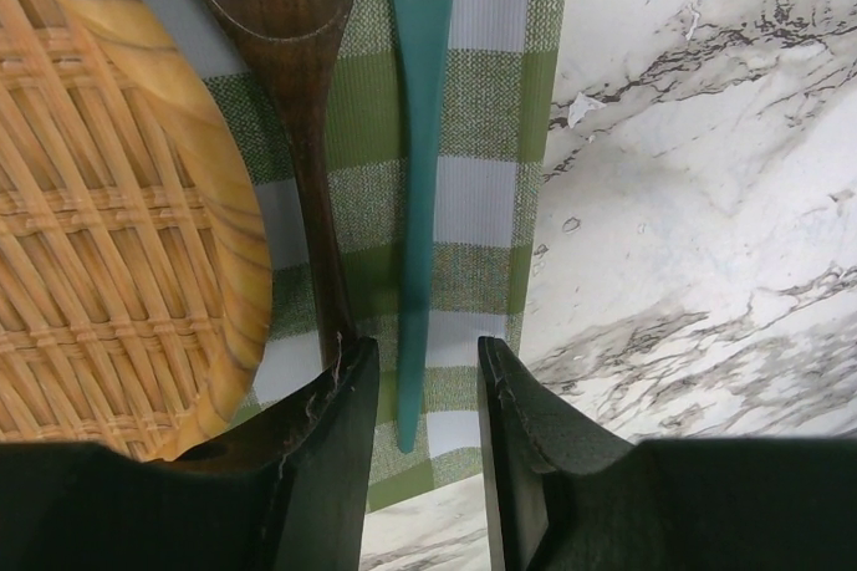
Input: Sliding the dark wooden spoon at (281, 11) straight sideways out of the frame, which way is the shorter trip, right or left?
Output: Left.
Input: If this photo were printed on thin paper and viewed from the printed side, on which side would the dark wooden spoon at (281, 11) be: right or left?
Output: Left.
